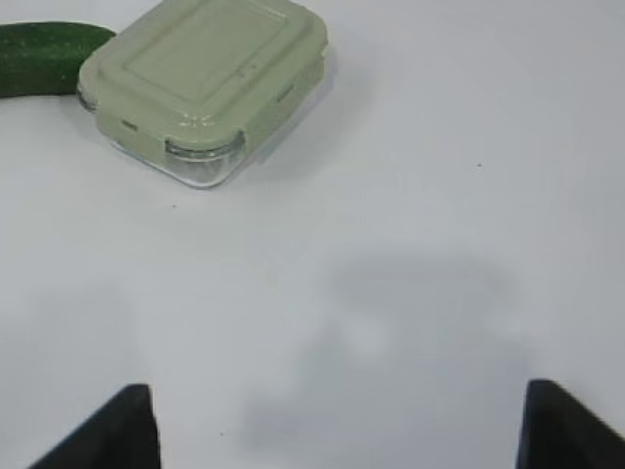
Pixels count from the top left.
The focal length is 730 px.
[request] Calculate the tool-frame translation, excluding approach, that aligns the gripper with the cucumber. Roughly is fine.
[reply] 0.18 m to the left and 0.01 m up, roughly.
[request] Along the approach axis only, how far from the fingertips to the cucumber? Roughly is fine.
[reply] Roughly 0.36 m.
